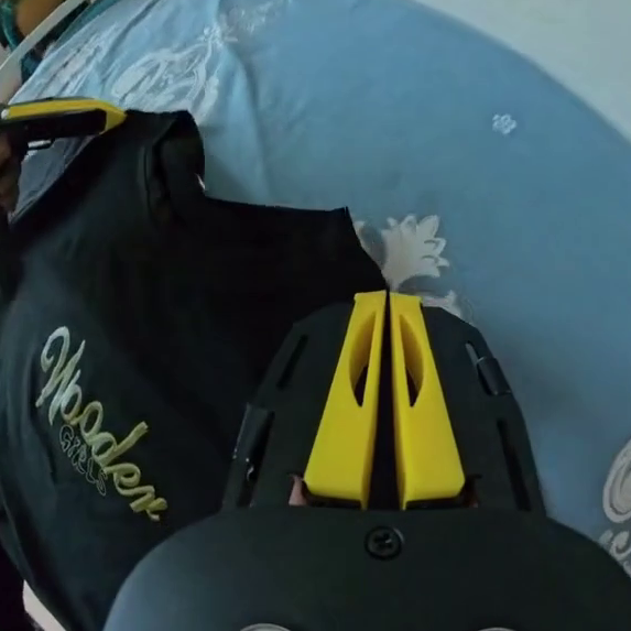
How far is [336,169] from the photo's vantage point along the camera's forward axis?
0.276 metres

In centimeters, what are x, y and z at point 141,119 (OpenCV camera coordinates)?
(-23.2, -23.7, 31.9)

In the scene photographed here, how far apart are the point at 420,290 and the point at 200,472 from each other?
0.251 meters

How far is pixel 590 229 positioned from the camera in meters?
0.219

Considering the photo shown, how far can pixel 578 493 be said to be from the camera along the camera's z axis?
19.0 cm

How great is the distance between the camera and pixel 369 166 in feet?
0.888

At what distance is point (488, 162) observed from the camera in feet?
0.815

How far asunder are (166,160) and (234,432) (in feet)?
0.918

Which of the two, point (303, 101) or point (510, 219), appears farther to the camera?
point (303, 101)

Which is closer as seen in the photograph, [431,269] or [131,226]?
[431,269]

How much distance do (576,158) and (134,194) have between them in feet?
1.623

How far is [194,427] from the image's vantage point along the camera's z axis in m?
0.261

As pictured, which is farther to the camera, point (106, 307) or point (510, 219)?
point (106, 307)

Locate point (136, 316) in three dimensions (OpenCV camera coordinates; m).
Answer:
(-0.181, 0.002, 0.289)

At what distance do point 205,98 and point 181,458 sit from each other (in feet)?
1.320

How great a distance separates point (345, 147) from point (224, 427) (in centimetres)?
28.1

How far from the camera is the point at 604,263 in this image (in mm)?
212

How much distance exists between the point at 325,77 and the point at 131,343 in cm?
35.2

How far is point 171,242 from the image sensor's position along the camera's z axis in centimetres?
29.1

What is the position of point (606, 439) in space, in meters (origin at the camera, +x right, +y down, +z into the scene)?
(0.266, 0.125, 0.191)

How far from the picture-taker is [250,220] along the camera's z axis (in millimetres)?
277
